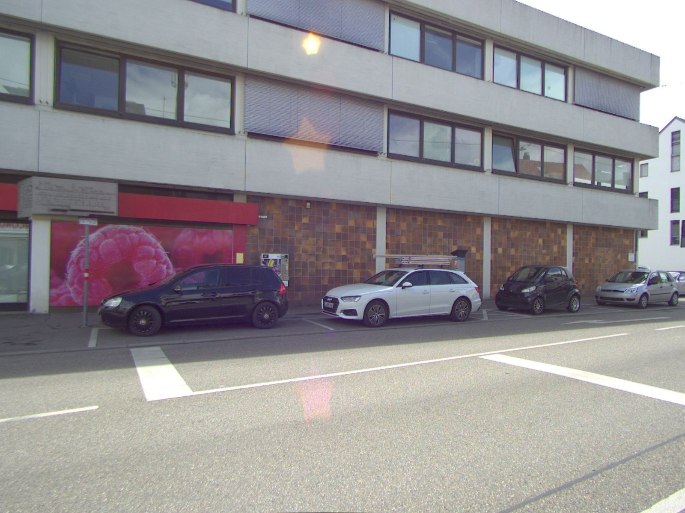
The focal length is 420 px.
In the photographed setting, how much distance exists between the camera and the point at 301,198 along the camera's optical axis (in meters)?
14.2

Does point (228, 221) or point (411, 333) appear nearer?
point (411, 333)

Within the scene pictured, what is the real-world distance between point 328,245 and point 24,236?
29.0ft

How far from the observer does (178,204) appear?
1210cm

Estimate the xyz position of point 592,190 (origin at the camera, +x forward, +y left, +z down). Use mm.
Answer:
(20409, -11830, -3001)

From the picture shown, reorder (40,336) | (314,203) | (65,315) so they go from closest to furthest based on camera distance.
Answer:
(40,336)
(65,315)
(314,203)

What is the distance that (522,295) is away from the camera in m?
13.9

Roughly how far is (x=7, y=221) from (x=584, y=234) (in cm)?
2347

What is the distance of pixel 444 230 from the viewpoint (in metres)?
17.0

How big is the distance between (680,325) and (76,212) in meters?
14.5

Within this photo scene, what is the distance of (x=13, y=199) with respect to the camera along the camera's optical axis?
10.3 m

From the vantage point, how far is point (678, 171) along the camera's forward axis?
1737 inches

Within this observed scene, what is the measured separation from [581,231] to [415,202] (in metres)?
10.3

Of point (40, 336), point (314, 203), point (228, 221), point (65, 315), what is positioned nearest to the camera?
point (40, 336)

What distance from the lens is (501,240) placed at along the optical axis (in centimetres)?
1847

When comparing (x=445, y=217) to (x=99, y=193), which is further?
(x=445, y=217)

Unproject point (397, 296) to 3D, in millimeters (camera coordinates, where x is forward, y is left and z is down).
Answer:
(10749, -1395, 981)

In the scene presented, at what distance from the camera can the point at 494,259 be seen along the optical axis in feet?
60.2

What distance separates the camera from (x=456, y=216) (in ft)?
56.7

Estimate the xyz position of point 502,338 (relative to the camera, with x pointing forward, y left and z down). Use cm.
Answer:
(855, -320, 159)

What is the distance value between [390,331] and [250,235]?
19.8 feet

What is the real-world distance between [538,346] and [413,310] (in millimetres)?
3713

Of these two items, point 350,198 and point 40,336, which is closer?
point 40,336
